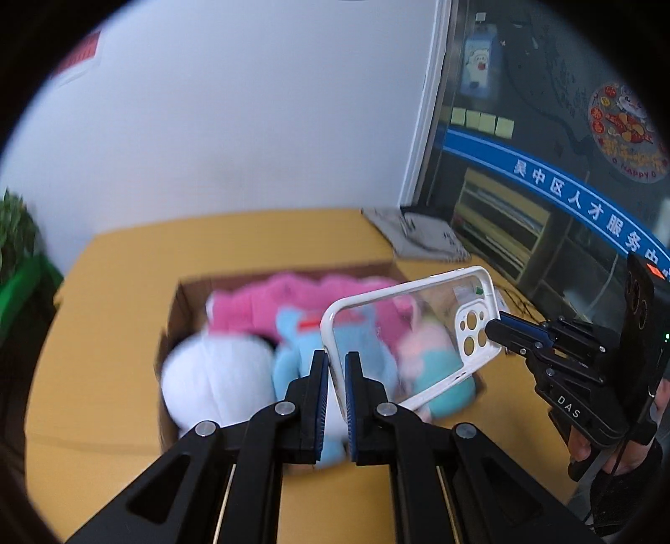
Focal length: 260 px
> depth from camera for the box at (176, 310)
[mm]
It's about 376 mm away.
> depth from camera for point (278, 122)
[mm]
It's about 714 mm away.
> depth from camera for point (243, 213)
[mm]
It's about 853 mm away.
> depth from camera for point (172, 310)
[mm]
It's about 357 mm away.
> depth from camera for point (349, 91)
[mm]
It's about 716 mm away.
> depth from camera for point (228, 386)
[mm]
It's about 241 mm away.
